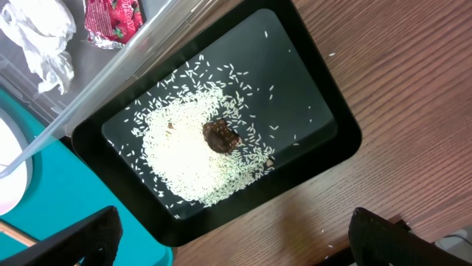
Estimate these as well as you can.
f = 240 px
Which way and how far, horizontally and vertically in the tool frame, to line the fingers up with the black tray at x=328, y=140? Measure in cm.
11.1 cm to the right; 5.5 cm down
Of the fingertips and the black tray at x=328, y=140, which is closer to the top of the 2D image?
the black tray at x=328, y=140
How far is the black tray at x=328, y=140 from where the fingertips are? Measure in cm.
22.2 cm
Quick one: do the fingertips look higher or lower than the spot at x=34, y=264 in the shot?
higher
